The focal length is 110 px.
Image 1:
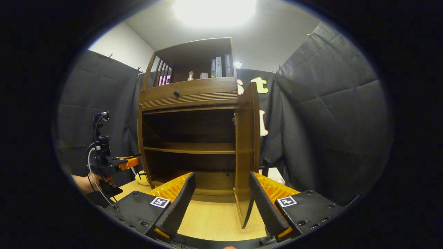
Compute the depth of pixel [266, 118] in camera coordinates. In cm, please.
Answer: That's 117.2 cm.
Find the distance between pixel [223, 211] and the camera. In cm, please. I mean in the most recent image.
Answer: About 43.1 cm.
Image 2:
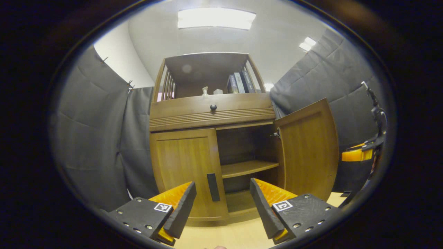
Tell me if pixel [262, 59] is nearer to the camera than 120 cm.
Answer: nope
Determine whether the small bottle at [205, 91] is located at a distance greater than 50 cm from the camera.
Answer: yep
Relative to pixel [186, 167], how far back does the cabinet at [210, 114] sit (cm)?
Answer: Looks like 6.9 cm.
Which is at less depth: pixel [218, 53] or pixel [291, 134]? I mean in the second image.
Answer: Pixel [291, 134] sits closer.
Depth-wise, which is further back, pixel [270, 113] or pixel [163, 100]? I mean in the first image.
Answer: I'd go with pixel [270, 113].
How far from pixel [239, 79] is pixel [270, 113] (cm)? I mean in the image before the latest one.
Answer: Straight line: 63.4 cm.
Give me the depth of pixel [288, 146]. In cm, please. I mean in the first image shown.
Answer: About 96.3 cm from the camera.
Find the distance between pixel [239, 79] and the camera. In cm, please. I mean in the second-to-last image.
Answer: 128.7 cm, roughly.
